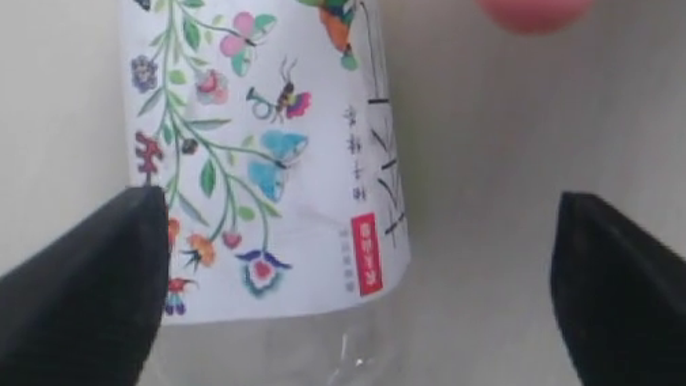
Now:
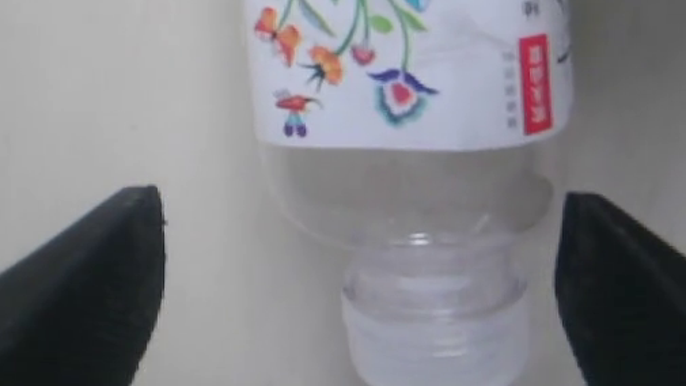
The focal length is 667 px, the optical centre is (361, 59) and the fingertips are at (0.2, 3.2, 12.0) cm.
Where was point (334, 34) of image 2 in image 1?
[208, 224]
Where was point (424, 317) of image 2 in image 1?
out of view
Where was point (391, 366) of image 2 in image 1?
out of view
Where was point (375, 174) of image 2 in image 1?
[244, 344]
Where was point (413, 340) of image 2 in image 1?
out of view
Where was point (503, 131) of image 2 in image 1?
[343, 294]
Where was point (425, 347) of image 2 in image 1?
out of view
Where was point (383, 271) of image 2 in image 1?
out of view
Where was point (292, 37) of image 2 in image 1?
[174, 228]
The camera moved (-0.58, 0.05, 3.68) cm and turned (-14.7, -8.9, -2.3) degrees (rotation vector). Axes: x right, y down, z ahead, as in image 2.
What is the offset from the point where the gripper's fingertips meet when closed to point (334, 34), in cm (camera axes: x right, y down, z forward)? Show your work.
Same point in image 1: (208, 224)
Lens distortion: small
With the camera's turn undone = (208, 224) rotated by (14.7, 8.9, 2.3) degrees = (315, 44)
Disparity in x = 315 - 334 = -19 px
Pixels from centre = 315 - 361 = -46 px
Depth = (focal length · move right - pixels from centre · move ahead) / disparity = (667 · (-0.58) - (-46) · 3.68) / (-19) = (-386.86 - (-169.28)) / (-19) = -217.58 / (-19) = 11.5 cm
Right of the camera = (x - centre x) · depth / focal length = (334 - 361) · 11.5 / 667 = -0.5 cm
Down from the camera = (y - centre y) · depth / focal length = (34 - 59) · 11.5 / 667 = -0.4 cm
From the fingertips = (right, down, depth) - fingertips = (-0.5, -0.4, 11.5) - (0.2, 3.2, 12.0) = (-0.7, -3.6, -0.5) cm
If I closed now, would that point be between the fingertips? no
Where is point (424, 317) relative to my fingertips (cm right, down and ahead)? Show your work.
Same point in image 1: out of view, so can't triangulate
Estimated depth ≈ 13.3 cm
Right of the camera = (x - centre x) · depth / focal length = (424 - 361) · 13.3 / 667 = 1.3 cm
Down from the camera = (y - centre y) · depth / focal length = (317 - 59) · 13.3 / 667 = 5.1 cm
From the fingertips = (right, down, depth) - fingertips = (1.3, 5.1, 13.3) - (0.2, 3.2, 12.0) = (1.1, 1.9, 1.3) cm
If I closed now, would that point be between the fingertips? no
